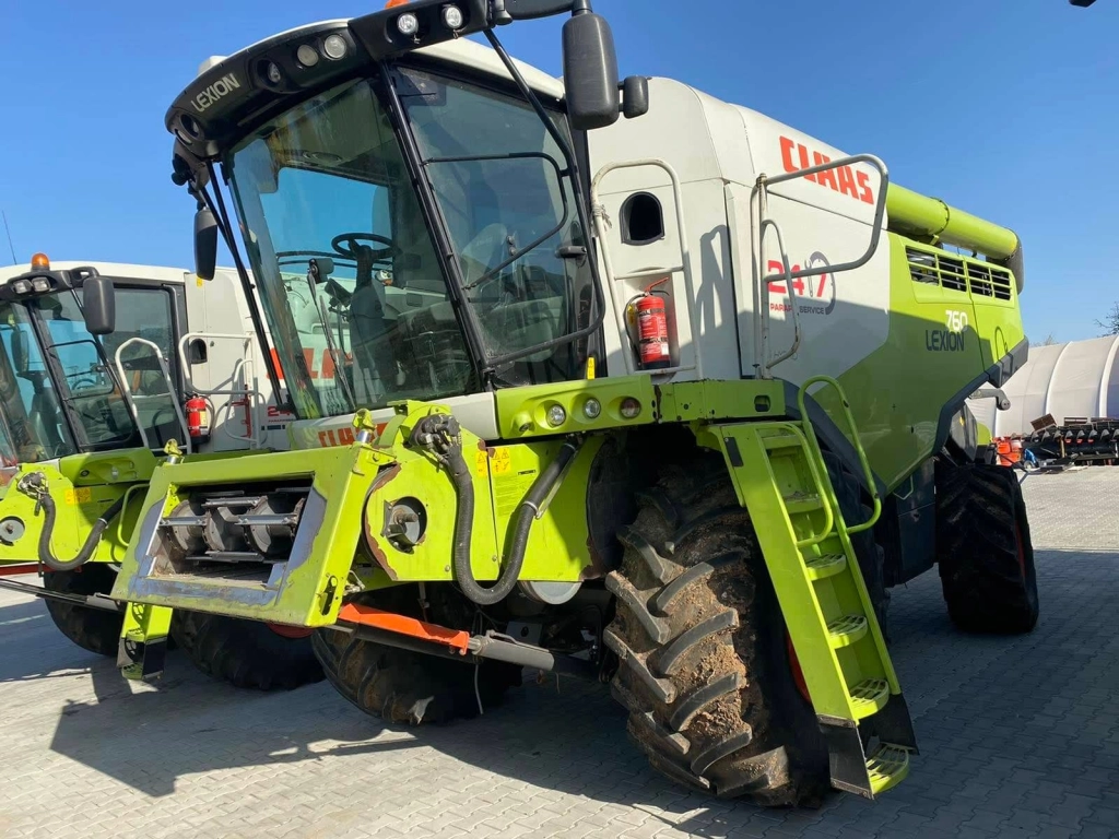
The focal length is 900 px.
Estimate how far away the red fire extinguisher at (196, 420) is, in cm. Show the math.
Edge pixels: (196, 395), (202, 443)
Physical size ≈ 35.1 cm
Size in pixels = √((202 − 196)² + (443 − 395)²) = 48 px
Distance = focal length × physical size / size in pixels = 900 × 35.1 / 48 = 658.1 cm
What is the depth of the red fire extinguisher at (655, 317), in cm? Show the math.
Edge pixels: (651, 283), (654, 369)
Physical size ≈ 34.2 cm
Size in pixels = √((654 − 651)² + (369 − 283)²) = 86 px
Distance = focal length × physical size / size in pixels = 900 × 34.2 / 86 = 357.9 cm
